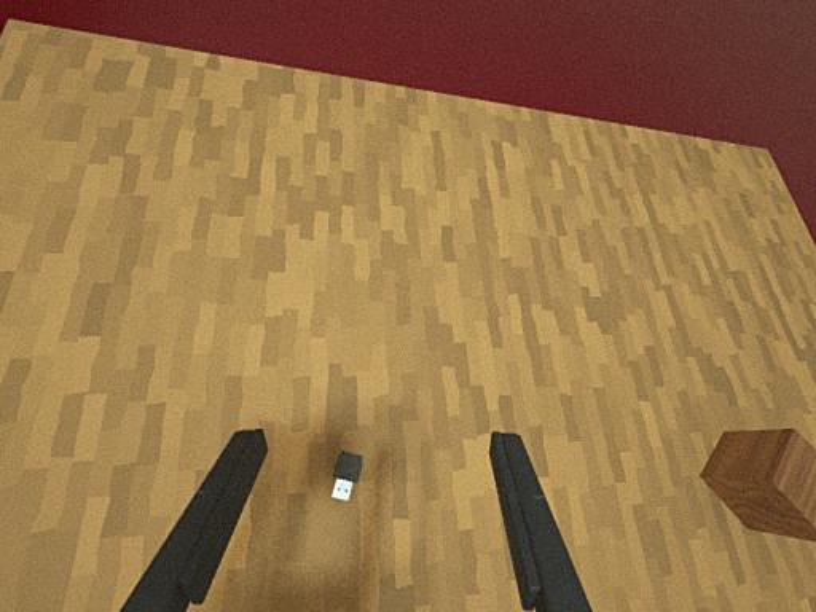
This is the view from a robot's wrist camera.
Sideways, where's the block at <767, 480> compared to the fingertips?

Approximately 29 centimeters to the right.

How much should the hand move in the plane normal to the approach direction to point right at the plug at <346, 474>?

Go 4 centimeters to the left and 15 centimeters down.

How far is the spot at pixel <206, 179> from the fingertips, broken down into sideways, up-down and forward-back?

Travel 18 centimeters to the left, 3 centimeters up and 27 centimeters forward.

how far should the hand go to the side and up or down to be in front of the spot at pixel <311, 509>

6 centimeters to the left and 17 centimeters down should do it.

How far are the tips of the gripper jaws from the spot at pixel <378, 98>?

Estimated at 41 centimeters.

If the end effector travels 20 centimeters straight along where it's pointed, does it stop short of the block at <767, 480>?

no

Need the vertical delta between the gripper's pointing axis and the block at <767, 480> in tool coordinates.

18 centimeters down in the wrist view.

